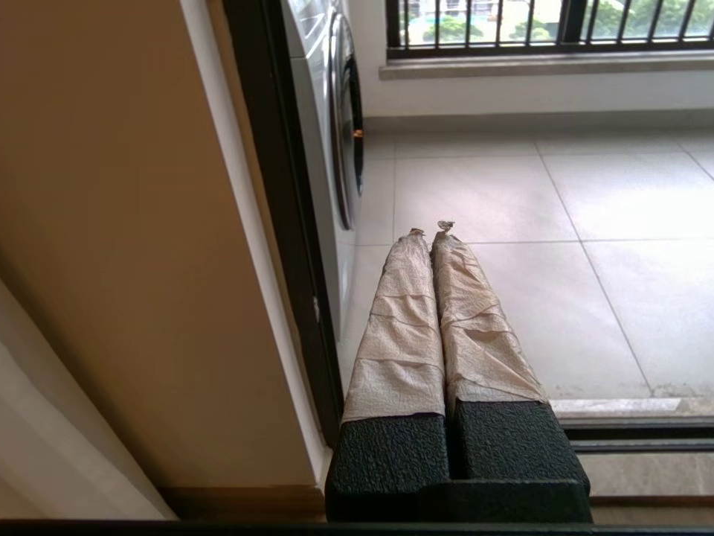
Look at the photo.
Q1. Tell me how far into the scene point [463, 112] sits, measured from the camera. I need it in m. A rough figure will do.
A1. 2.2 metres.

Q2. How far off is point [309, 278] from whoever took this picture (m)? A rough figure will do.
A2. 0.7 metres.

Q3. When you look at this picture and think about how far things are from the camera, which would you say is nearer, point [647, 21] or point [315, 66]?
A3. Point [315, 66].

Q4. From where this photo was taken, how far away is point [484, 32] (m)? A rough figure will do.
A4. 2.1 metres.

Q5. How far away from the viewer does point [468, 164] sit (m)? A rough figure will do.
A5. 1.9 metres.

